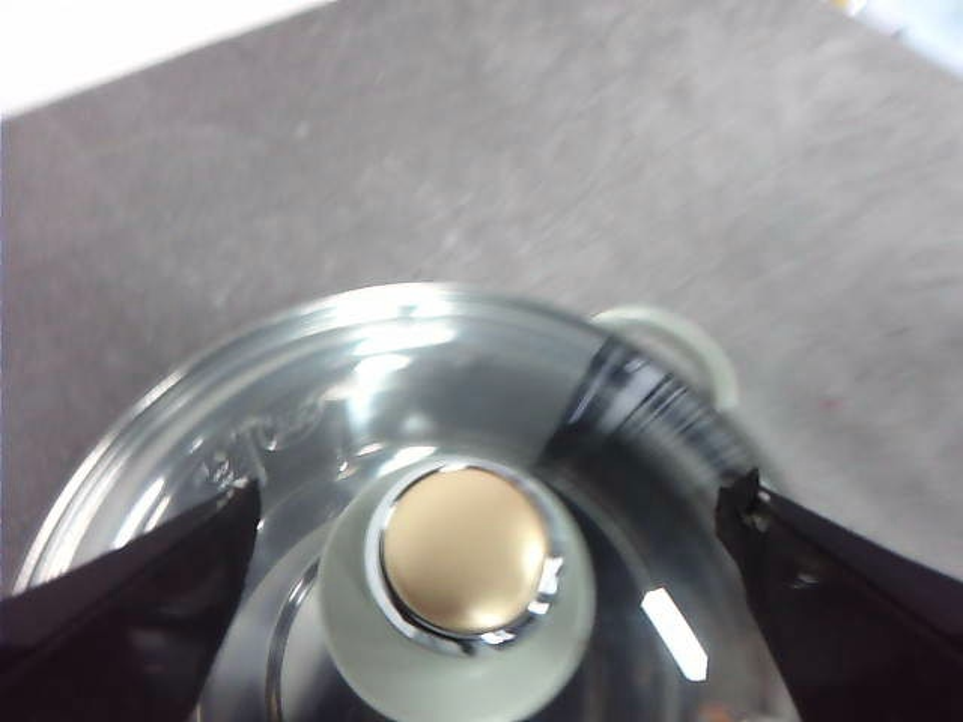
> Camera distance of the knob located at <462, 554>?
I'd say 6 inches.
> Does the knob located at <462, 554> measure less than 1 inch from side to side? Answer yes or no.
no
